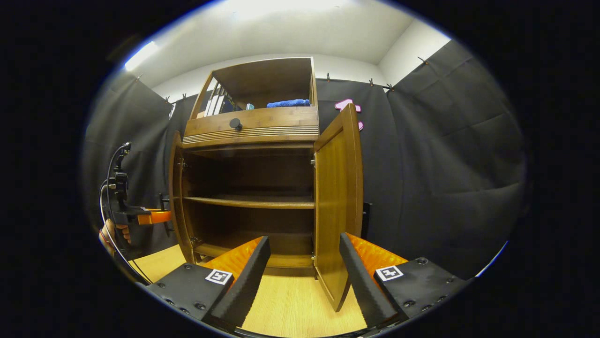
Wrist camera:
> Check if point (272, 108) is closer to camera than point (320, 110). Format: JSON
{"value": true}
> From where the camera is, is point (311, 107) the more distant one compared to point (284, 154)? Format: JSON
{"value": false}
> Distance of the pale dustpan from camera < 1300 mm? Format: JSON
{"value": null}
> What is the distance between the camera and the brown wooden shoe cabinet at pixel (251, 131)? Give it in millimeters. Format: JSON
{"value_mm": 504}
